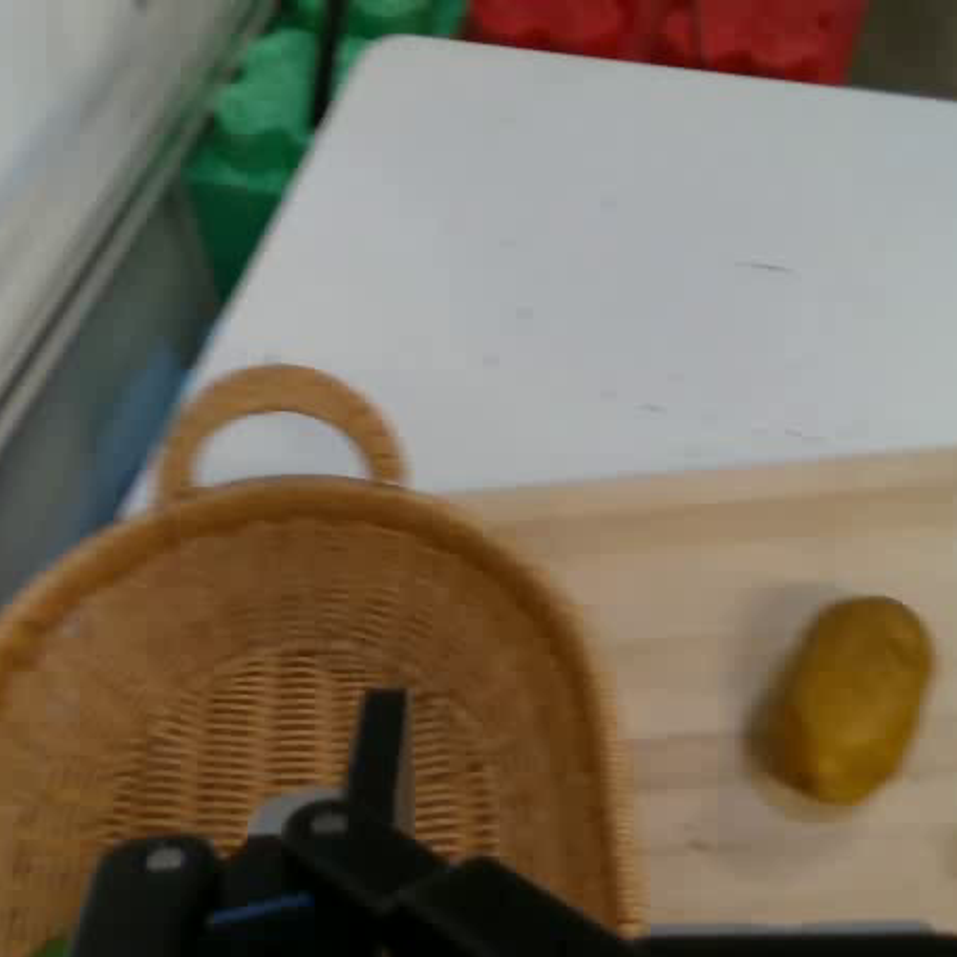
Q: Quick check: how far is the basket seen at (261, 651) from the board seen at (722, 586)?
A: 8.5 inches.
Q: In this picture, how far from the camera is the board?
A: 23.4 inches.
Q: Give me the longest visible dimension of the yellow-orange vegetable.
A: 3.5 inches.
